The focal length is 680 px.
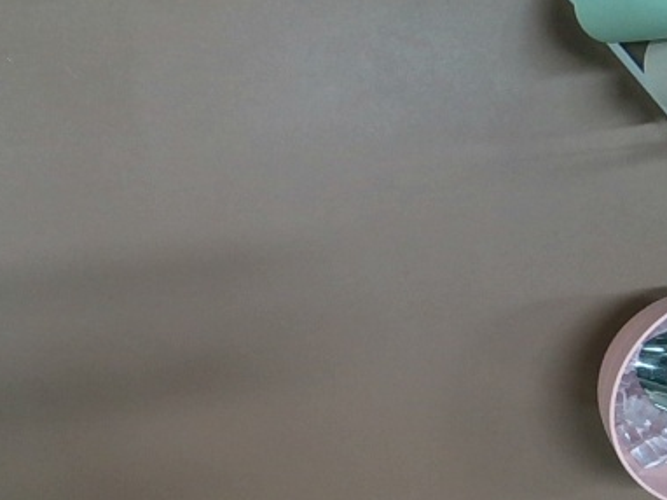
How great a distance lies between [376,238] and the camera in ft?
2.063

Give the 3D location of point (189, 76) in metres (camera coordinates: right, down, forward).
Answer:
(-0.127, -0.152, 0.597)

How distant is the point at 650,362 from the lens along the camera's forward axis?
2.034ft

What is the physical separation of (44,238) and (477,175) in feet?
1.311

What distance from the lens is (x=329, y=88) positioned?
0.607 m

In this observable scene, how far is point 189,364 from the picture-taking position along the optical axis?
63.4 centimetres

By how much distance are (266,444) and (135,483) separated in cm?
13.9

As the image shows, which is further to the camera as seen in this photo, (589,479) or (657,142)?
(589,479)

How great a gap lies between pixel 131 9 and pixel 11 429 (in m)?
0.412

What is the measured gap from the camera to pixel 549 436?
2.190 feet

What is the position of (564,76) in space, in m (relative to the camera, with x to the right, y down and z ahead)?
(0.199, -0.149, 0.619)

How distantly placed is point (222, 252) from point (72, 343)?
171 mm

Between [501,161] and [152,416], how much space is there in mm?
405

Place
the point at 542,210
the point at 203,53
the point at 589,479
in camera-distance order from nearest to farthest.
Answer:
the point at 203,53 < the point at 542,210 < the point at 589,479

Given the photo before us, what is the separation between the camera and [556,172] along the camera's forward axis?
24.83 inches

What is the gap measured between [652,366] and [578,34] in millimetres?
297

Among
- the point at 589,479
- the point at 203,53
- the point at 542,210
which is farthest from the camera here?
the point at 589,479

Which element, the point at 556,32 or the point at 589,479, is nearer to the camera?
the point at 556,32

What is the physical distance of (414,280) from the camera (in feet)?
2.089

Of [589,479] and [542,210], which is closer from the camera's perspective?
[542,210]

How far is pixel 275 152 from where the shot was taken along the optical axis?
612mm

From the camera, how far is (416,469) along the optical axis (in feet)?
2.179

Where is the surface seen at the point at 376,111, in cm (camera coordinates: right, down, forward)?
(3.6, -12.1, 61.2)
